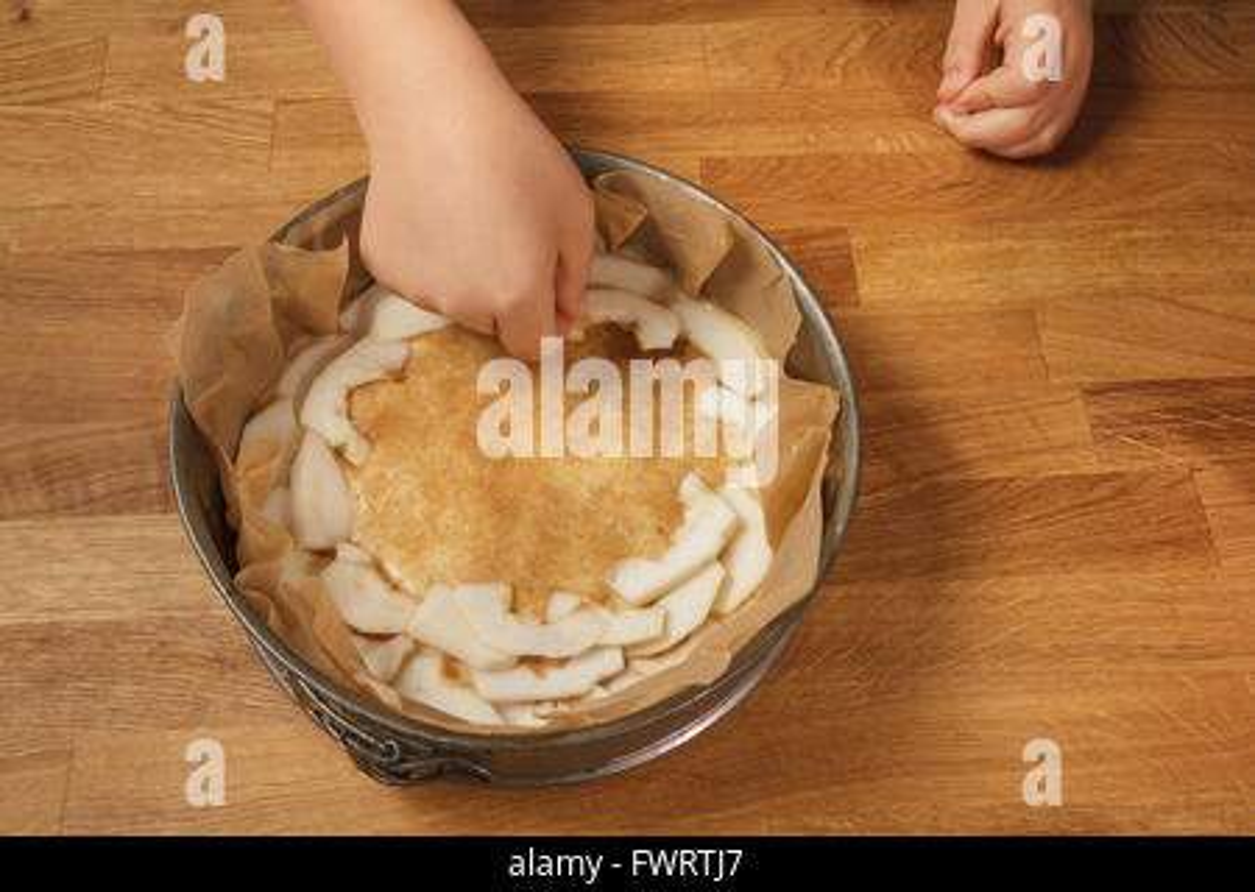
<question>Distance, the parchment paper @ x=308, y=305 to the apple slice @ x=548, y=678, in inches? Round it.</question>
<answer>approximately 7 in</answer>
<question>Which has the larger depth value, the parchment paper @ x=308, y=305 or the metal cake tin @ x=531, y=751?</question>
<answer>the parchment paper</answer>
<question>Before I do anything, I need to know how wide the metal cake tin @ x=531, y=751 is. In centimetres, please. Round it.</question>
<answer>approximately 24 cm</answer>
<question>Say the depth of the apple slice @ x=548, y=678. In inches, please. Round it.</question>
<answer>approximately 27 in</answer>
